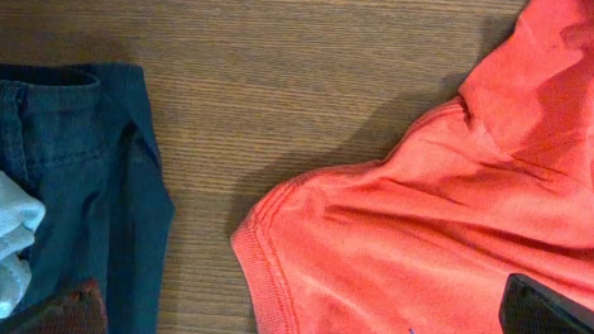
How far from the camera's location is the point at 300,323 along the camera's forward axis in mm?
233

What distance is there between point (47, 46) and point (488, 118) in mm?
266

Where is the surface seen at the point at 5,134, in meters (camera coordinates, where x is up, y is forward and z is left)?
(0.014, 0.184, 0.130)

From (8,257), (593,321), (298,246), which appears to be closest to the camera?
(593,321)

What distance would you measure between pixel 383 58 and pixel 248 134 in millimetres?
95

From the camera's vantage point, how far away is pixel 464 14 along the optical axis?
0.253m

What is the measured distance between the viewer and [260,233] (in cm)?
23.2

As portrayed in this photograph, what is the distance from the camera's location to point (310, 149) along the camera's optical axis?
0.800 feet

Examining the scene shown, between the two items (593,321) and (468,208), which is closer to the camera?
(593,321)

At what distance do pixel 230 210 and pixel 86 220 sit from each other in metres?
0.074

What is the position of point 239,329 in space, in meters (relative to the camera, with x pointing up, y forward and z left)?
(-0.092, 0.237, 0.032)

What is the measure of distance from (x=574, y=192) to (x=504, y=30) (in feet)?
0.355

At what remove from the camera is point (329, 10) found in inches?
9.81

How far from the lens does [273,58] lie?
24.6 centimetres

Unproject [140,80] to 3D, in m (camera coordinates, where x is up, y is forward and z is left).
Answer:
(0.047, 0.223, 0.085)

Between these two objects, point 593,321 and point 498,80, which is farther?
point 498,80

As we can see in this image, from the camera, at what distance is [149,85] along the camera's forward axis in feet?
0.793

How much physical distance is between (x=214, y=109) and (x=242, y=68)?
0.097 feet

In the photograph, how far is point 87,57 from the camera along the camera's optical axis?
24.1 cm

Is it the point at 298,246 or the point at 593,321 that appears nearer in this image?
the point at 593,321

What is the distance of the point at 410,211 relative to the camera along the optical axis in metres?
0.237

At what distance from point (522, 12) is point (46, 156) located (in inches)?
11.11

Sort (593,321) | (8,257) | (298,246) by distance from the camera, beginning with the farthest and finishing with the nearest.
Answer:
(298,246)
(8,257)
(593,321)
